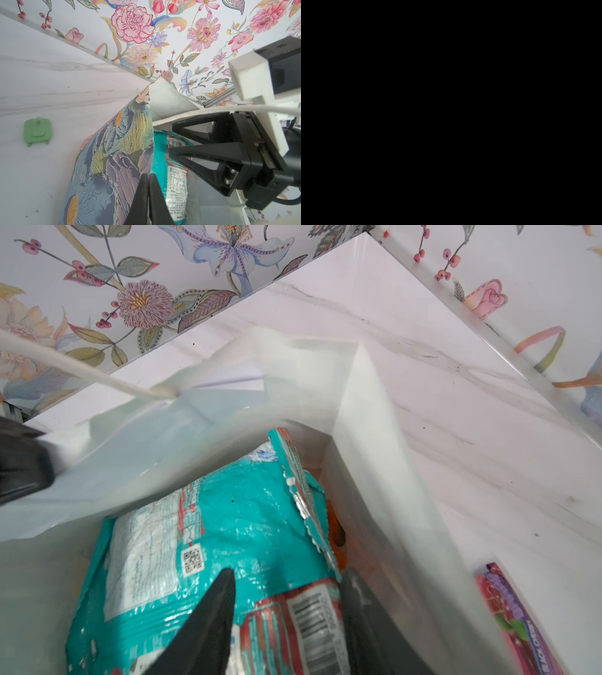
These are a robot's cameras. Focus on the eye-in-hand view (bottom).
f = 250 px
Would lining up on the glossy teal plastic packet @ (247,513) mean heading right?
no

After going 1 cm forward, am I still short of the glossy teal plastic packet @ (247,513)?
yes

